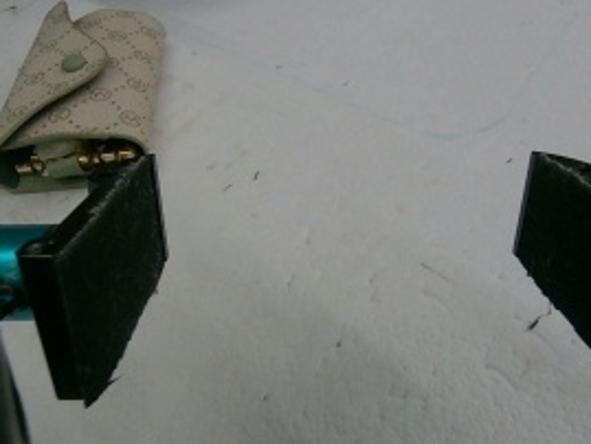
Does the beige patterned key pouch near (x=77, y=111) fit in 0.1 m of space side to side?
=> yes
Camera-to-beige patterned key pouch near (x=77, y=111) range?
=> 0.189 m
